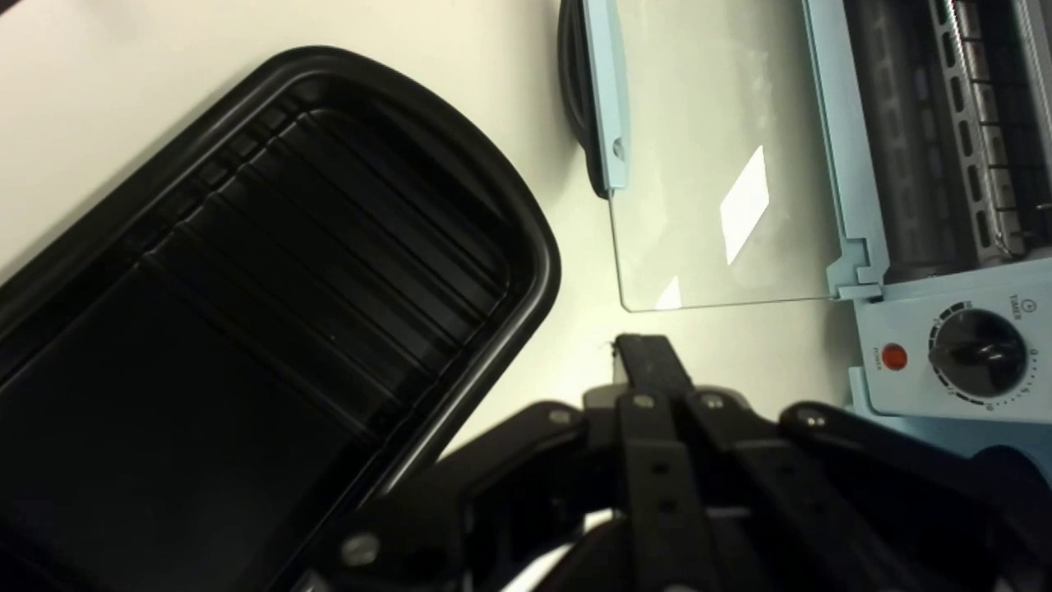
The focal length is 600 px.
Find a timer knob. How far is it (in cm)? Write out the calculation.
Position in the image: (979, 353)
Edges: (955, 386), (1005, 321)
Size in pixels = sqrt((1005 - 955)**2 + (386 - 321)**2) = 82 px
Physical size ~ 3.4 cm
Distance = focal length * physical size / size in pixels = 600 * 3.4 / 82 = 24.9 cm
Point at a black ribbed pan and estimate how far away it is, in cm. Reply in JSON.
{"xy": [148, 411], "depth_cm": 23.0}
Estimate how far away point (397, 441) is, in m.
0.245
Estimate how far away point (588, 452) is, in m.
0.121
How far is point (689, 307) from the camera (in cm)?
31.3
